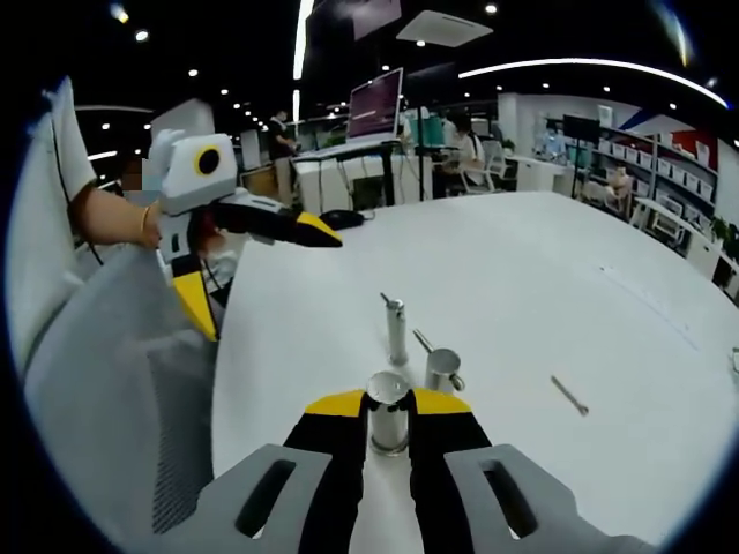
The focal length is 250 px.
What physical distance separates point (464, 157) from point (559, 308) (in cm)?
219.5

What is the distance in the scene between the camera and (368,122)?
0.707m

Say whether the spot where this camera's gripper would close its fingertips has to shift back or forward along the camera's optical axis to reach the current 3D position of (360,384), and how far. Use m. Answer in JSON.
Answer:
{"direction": "forward", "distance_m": 0.067}

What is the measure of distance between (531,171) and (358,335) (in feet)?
11.823

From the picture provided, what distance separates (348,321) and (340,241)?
0.090 metres

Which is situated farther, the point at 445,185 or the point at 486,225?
the point at 445,185

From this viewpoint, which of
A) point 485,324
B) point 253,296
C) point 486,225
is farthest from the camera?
point 486,225

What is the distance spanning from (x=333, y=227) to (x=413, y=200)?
5.864 feet

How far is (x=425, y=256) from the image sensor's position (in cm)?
37.7

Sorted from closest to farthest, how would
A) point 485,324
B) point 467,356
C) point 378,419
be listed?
1. point 378,419
2. point 467,356
3. point 485,324

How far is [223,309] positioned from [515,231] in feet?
1.820

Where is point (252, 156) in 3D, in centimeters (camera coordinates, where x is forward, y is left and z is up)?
(455.0, 299.5, 291.4)

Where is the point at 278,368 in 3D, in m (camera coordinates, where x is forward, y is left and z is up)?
(0.209, 0.098, -0.083)

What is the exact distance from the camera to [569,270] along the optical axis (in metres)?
0.315

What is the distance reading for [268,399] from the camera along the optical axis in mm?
178

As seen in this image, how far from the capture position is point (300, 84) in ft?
12.215

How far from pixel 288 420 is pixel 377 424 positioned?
0.090m

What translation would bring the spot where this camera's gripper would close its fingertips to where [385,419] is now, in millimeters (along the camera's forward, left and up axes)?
(-14, 2, -9)

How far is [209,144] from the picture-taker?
0.477ft

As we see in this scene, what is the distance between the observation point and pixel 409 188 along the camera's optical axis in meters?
2.065

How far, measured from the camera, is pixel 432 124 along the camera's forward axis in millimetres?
1621

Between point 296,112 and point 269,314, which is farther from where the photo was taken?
point 296,112

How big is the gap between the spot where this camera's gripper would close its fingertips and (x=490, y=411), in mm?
94

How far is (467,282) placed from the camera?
0.311 metres

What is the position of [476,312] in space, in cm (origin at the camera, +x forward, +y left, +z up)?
(25.9, -10.6, -3.4)

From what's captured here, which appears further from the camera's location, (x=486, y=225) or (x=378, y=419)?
(x=486, y=225)

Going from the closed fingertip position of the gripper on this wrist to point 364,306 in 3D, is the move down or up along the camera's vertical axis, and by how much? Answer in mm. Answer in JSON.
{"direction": "up", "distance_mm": 34}
